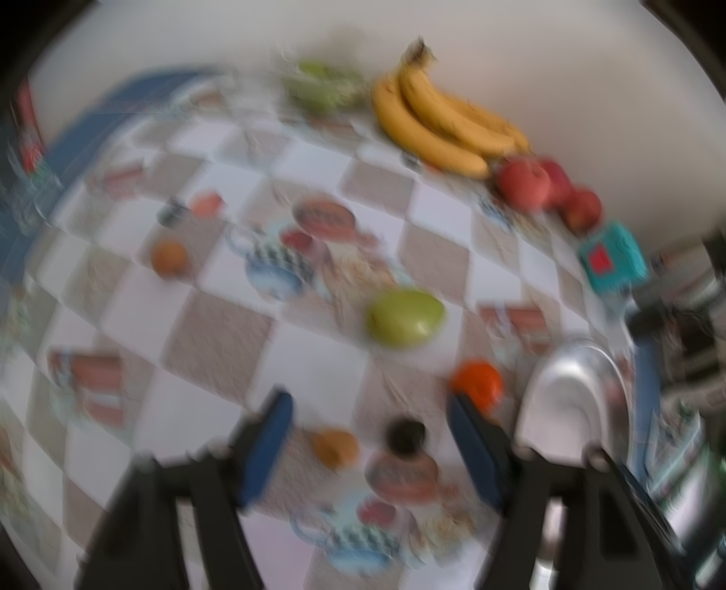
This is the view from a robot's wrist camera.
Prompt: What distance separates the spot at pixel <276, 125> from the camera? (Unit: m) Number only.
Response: 0.242

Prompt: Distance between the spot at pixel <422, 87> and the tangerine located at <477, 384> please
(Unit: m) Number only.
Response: 0.312

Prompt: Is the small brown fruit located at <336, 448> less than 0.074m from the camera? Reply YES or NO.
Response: NO

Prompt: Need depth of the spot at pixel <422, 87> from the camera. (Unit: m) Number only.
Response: 0.230

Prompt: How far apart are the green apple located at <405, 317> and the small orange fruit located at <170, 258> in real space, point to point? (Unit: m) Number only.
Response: 0.164

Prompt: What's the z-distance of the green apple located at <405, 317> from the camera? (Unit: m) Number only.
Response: 0.167

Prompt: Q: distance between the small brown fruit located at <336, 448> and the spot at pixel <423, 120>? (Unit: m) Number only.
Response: 0.331

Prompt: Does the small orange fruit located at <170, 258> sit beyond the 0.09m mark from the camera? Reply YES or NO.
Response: YES

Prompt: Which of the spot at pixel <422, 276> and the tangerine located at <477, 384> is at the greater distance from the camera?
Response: spot at pixel <422, 276>

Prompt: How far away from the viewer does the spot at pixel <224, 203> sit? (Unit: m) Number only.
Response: 0.197

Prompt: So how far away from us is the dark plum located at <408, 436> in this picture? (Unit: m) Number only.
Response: 0.155

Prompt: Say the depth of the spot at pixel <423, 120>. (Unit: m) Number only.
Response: 0.257

